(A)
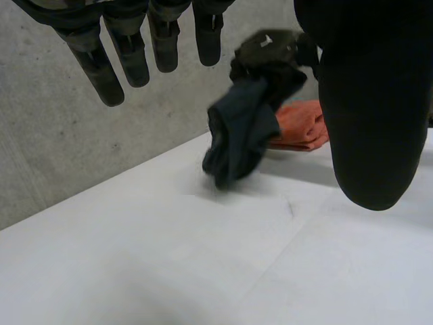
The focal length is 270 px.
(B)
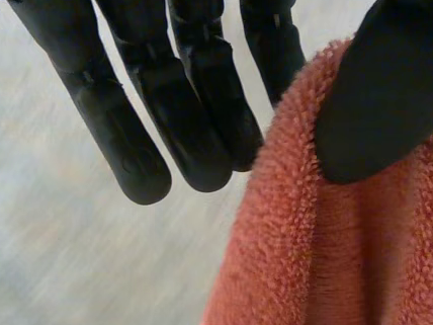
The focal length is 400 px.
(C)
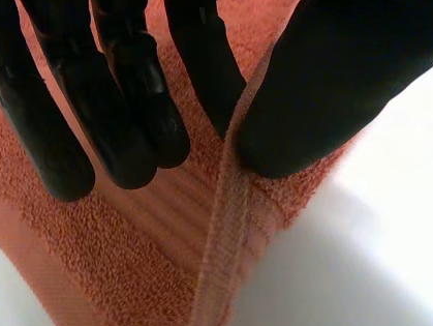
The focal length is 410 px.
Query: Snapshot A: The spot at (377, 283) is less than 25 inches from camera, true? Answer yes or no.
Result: Yes
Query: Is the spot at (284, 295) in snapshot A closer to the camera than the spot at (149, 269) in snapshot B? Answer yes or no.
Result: Yes
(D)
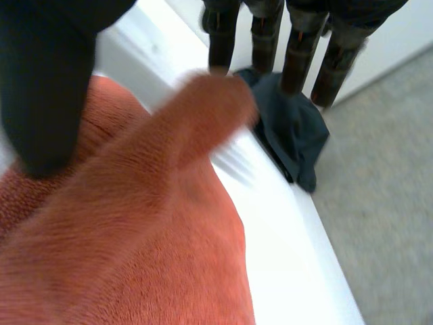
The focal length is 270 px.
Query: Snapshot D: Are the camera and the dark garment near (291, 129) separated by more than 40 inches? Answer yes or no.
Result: No
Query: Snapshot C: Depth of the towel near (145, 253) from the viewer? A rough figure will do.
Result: 6 inches
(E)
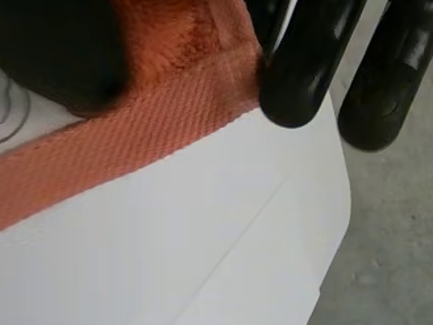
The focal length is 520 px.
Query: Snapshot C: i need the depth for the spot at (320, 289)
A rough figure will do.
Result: 6 inches
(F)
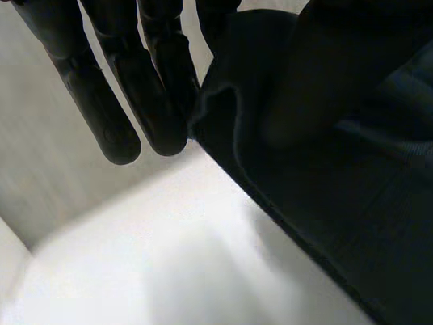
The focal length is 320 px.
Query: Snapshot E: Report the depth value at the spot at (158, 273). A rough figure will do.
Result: 11 inches
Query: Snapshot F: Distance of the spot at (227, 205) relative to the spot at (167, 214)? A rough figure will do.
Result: 4 inches
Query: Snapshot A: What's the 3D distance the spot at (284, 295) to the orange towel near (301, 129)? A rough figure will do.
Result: 16 inches
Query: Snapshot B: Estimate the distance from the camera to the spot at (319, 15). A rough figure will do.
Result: 26 inches
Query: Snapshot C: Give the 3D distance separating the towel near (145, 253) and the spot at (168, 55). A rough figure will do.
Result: 4 inches
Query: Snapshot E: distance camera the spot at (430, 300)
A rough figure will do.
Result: 26 inches
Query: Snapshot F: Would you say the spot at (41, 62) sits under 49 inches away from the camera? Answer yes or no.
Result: Yes
